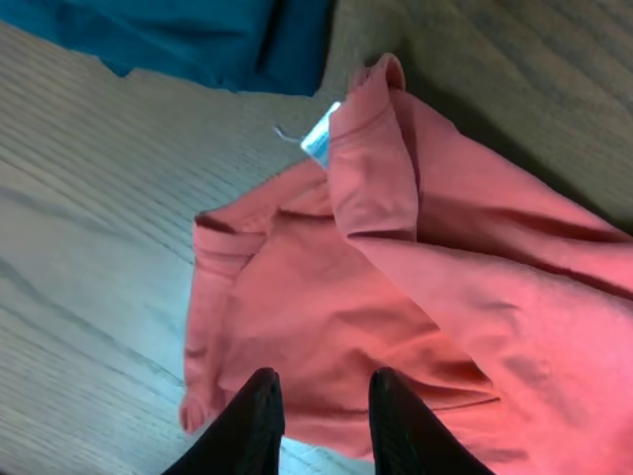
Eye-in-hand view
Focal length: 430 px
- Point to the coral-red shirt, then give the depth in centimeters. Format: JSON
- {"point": [496, 304], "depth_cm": 23}
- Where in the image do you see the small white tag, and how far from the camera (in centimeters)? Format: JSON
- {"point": [319, 132], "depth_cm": 24}
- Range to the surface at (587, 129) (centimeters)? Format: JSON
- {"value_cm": 23}
